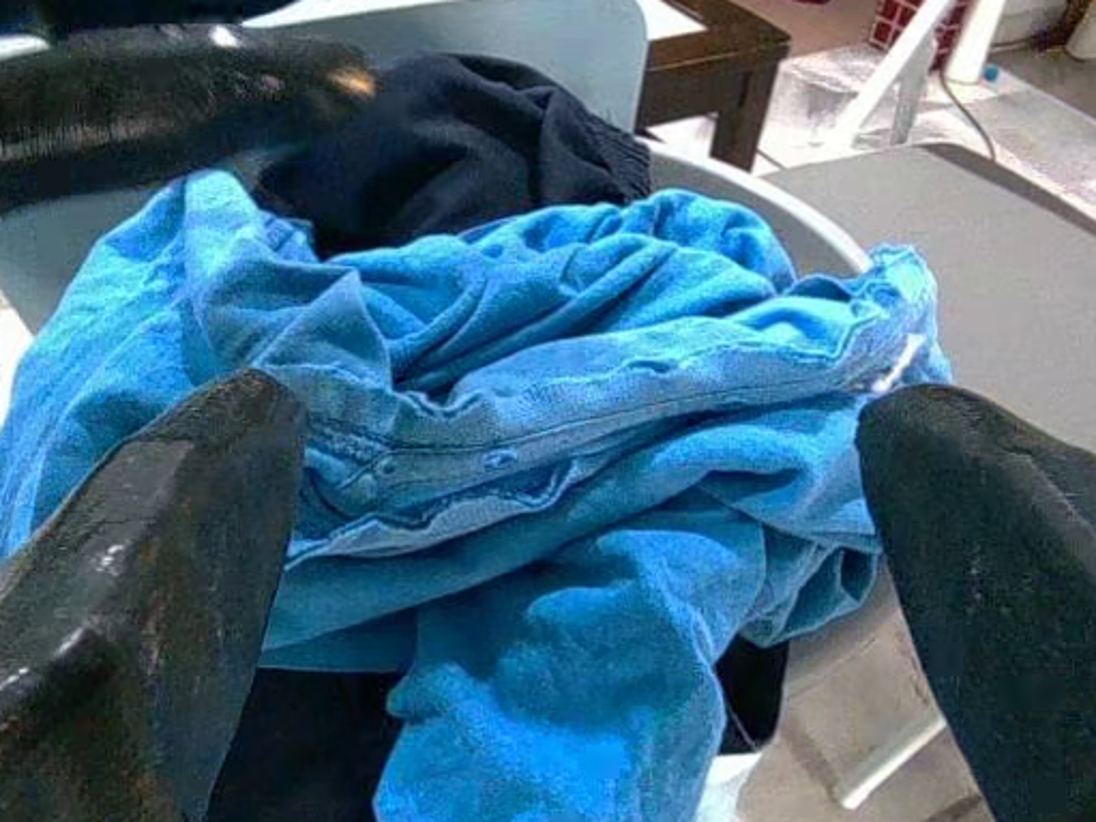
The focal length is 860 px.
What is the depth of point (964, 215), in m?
0.754
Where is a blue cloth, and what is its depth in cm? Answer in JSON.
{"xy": [582, 456], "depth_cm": 18.9}
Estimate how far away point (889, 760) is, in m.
0.782
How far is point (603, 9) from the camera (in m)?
0.486
